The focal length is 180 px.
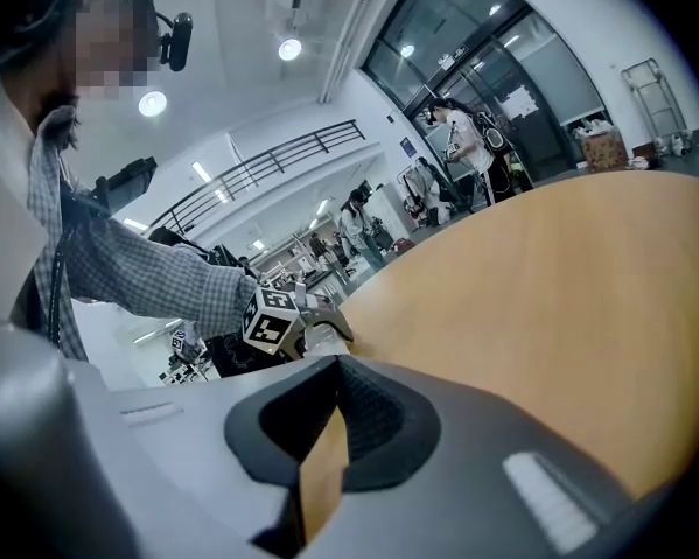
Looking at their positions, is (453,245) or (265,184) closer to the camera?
(453,245)

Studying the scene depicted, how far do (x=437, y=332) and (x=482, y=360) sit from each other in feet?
0.290

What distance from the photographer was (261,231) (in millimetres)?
4306

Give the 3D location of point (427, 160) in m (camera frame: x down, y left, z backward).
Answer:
(-2.549, -1.710, -3.182)

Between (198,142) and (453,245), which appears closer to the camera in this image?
(453,245)

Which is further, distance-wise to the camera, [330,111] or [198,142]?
[330,111]

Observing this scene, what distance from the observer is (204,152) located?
9.384ft

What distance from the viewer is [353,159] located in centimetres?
395.9

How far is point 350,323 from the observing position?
47.2 centimetres

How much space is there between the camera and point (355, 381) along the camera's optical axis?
0.085 meters

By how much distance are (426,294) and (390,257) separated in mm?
2137

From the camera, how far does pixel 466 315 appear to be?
232 millimetres

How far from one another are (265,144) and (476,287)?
4975 millimetres

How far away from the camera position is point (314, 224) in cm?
490.0

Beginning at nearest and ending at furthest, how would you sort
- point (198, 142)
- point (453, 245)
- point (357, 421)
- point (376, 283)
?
point (357, 421) → point (453, 245) → point (376, 283) → point (198, 142)

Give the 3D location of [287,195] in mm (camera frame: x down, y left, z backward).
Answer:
(-1932, 1419, -3670)

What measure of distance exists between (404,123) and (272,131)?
3.156 m

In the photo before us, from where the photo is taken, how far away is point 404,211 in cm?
418.8

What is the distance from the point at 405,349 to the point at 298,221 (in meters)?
4.937

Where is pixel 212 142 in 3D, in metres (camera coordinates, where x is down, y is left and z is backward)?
(-3.260, 3.270, -2.870)

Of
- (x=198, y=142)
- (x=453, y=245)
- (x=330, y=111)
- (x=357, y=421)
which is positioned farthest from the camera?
(x=330, y=111)

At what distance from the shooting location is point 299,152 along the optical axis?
11.664 feet

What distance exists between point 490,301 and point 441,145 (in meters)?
4.307
